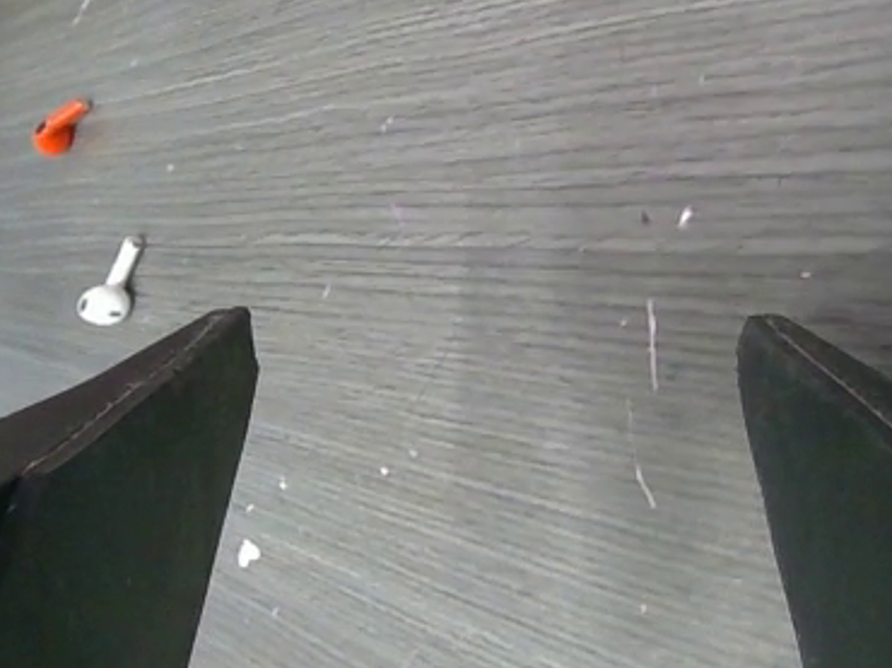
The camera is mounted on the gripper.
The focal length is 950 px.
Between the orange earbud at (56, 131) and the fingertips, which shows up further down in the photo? the fingertips
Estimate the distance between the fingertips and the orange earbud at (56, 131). 294 mm
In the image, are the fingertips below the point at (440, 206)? yes
